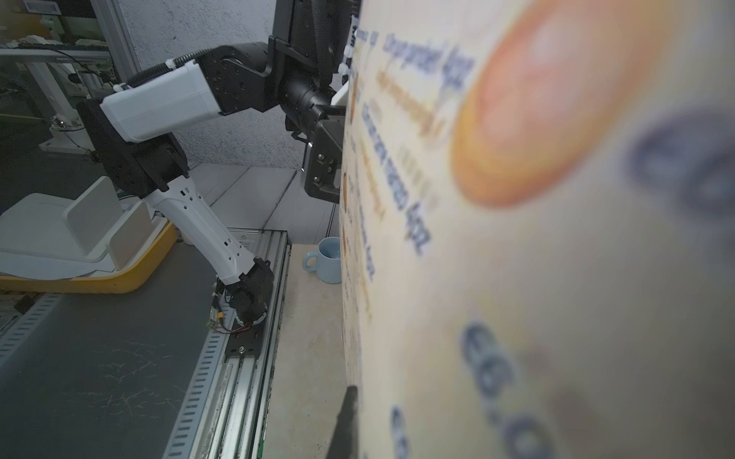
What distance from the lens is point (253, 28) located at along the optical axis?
52.1 cm

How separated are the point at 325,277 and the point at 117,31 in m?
0.639

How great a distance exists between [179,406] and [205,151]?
1.794ft

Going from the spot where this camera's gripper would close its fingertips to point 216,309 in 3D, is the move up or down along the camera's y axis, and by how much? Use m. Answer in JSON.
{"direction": "down", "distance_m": 0.091}

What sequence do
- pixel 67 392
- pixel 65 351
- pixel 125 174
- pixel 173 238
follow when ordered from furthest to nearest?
pixel 173 238, pixel 65 351, pixel 67 392, pixel 125 174

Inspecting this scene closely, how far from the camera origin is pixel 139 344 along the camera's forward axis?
0.527 meters

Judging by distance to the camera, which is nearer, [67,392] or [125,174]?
[125,174]

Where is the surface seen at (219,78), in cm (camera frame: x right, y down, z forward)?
(-16.3, -17.5, 29.2)

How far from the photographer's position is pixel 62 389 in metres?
0.457

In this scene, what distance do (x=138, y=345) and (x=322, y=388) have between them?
387 mm

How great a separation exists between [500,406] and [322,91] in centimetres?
29.3

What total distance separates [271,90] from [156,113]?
0.177 meters

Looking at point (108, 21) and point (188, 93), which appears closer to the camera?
point (188, 93)

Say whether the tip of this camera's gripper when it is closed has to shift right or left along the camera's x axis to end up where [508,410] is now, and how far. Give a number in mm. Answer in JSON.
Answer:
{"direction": "right", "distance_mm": 22}

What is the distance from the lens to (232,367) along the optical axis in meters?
0.523

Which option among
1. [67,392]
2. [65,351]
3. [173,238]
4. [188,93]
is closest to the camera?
[188,93]

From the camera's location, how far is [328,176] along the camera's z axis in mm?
234

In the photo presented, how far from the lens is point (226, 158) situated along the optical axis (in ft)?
2.250

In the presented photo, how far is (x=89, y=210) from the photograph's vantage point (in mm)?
562

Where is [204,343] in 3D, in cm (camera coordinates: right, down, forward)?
(-33.8, 19.7, 54.8)

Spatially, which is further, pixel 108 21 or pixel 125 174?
pixel 108 21

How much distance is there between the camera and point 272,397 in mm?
494

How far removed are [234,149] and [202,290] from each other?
0.344 m

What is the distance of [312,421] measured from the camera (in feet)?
1.562

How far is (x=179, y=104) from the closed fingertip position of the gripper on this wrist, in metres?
0.389

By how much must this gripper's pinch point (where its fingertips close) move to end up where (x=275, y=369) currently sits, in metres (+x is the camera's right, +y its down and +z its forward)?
(-0.181, 0.192, 0.437)

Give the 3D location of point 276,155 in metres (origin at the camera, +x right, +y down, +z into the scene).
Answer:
(-0.230, -0.220, 0.689)
